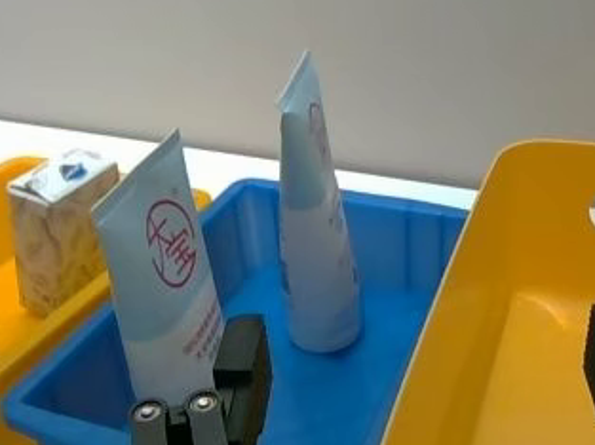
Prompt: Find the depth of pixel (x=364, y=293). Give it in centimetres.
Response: around 48.6 centimetres

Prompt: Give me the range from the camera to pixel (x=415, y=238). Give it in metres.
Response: around 0.464 metres

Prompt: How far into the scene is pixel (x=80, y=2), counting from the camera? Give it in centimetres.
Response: around 68.2 centimetres

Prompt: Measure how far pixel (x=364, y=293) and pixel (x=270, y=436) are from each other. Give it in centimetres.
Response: around 12.9 centimetres

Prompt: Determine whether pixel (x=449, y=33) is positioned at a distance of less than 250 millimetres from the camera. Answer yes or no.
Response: no

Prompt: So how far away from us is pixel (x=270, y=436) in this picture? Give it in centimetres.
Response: around 39.1 centimetres

